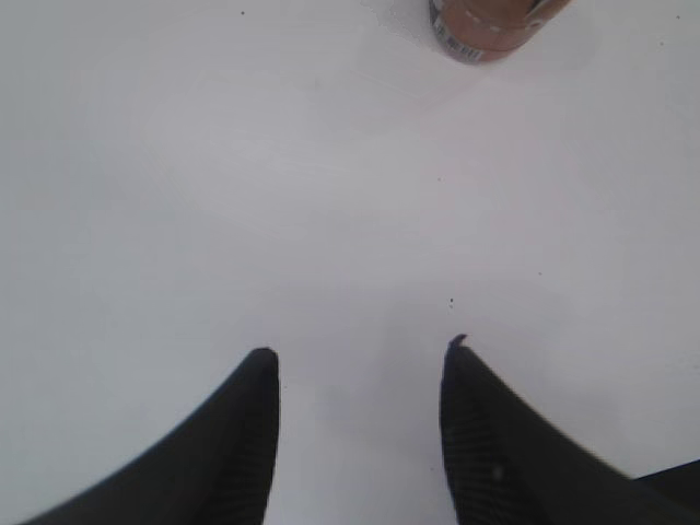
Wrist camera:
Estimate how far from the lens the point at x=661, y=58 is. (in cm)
~29.2 cm
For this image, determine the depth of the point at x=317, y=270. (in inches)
~11.6 in
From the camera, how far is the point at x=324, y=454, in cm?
~30.2 cm
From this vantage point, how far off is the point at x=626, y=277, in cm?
~29.9 cm
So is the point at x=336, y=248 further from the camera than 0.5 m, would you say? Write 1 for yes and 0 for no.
0
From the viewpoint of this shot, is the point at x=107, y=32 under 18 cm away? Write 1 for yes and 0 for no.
0
